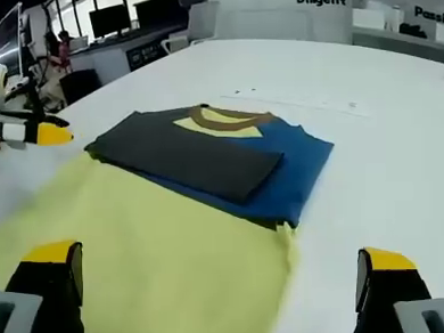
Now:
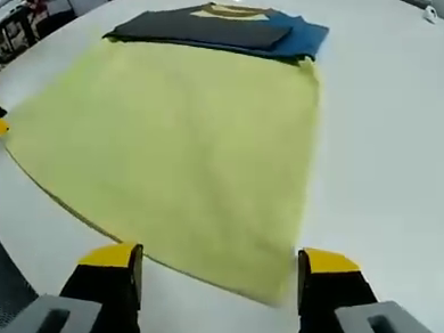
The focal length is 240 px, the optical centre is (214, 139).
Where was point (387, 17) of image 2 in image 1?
[408, 96]
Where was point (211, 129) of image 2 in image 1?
[146, 327]
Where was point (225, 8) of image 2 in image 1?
[217, 114]
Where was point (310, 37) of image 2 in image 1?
[304, 169]
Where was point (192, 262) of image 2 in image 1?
out of view
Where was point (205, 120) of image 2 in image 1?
[144, 313]
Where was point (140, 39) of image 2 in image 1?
[114, 163]
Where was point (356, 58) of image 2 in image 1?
[359, 199]
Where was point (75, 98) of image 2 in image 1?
[44, 237]
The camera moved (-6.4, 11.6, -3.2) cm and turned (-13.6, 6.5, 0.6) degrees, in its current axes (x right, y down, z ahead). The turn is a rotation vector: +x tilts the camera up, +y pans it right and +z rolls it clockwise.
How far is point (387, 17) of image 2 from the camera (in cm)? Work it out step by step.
In image 1: (408, 96)
Lens distortion: too large to triangulate
Estimated depth ≈ 42.8 cm
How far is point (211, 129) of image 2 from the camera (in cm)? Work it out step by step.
In image 1: (146, 327)
Lens distortion: too large to triangulate
Estimated depth ≈ 19.0 cm
